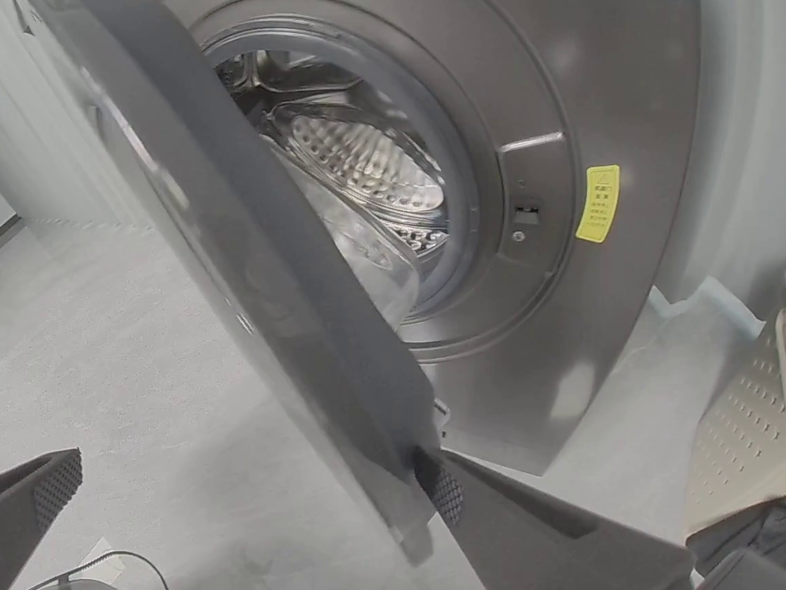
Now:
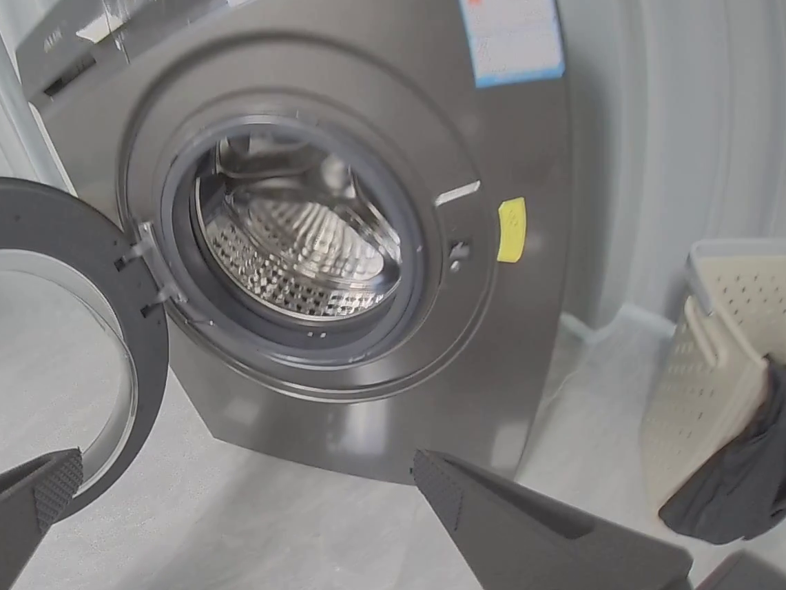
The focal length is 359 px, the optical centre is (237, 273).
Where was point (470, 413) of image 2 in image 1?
[514, 393]
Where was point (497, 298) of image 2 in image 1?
[567, 279]
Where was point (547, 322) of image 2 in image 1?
[622, 318]
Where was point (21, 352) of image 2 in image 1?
[79, 269]
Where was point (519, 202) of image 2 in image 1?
[613, 170]
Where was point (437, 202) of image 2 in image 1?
[501, 150]
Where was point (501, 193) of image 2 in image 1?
[590, 149]
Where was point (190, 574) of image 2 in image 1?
[218, 500]
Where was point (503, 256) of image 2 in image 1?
[583, 232]
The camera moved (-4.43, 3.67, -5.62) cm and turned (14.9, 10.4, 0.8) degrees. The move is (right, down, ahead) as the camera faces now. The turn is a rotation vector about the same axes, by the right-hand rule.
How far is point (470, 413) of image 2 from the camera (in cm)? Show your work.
Same point in image 1: (514, 393)
Lens distortion: too large to triangulate
Depth by eye ≈ 38.2 cm
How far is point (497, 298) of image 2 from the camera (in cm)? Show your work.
Same point in image 1: (567, 279)
Lens distortion: too large to triangulate
Depth by eye ≈ 29.6 cm
